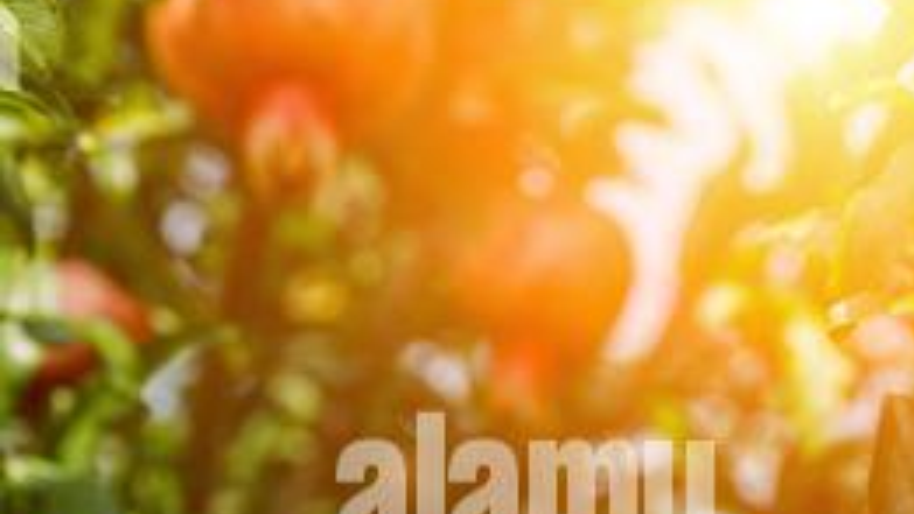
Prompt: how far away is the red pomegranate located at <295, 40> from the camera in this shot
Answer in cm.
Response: ~101.1cm.

